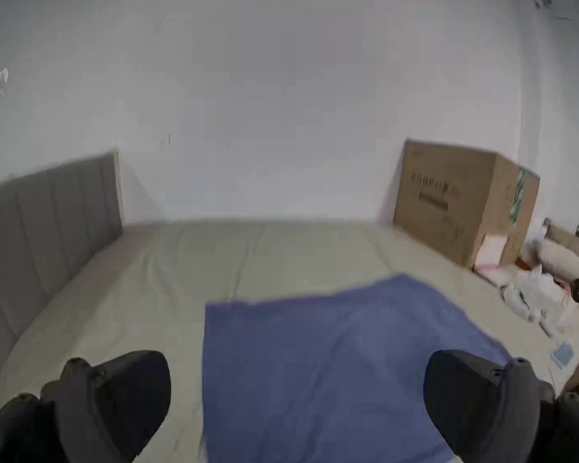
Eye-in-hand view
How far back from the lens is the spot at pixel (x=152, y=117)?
Close to 35.4 inches.
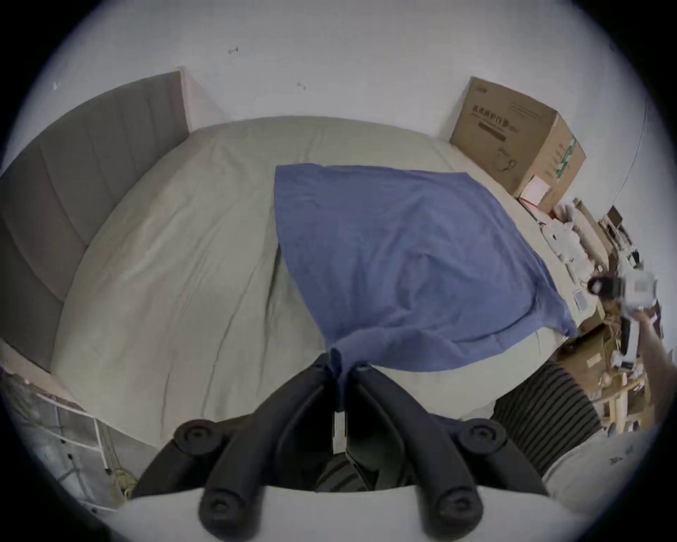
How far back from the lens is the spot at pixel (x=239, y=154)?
Close to 18.2 inches.
